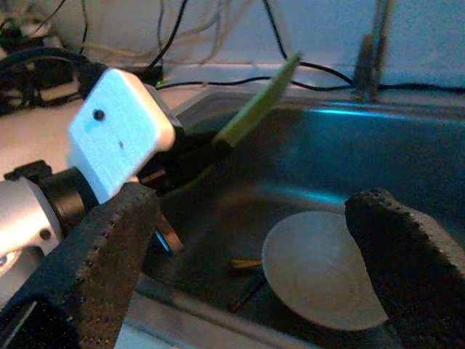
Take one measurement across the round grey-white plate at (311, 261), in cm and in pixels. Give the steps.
Real size ≈ 15.2 cm
Edges: (292, 215), (340, 330)
Size in the image = sqrt((340 - 292)^2 + (330 - 215)^2) = 125 px
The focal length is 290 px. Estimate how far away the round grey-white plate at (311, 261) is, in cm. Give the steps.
Distance from the camera = focal length * real size / size in the image = 290 * 15.2 / 125 = 35.3 cm
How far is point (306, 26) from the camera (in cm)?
47.1
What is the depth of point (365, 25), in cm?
43.8
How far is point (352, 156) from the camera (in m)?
0.446
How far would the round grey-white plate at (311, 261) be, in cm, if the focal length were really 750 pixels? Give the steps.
Distance from the camera = focal length * real size / size in the image = 750 * 15.2 / 125 = 91.2 cm
